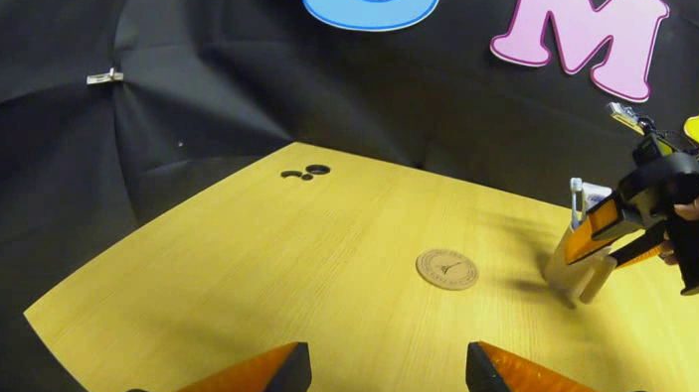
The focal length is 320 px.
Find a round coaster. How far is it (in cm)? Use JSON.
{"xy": [444, 267], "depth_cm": 44.6}
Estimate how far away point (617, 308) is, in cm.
39.3
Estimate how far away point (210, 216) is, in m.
0.454
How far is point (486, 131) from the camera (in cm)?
66.2
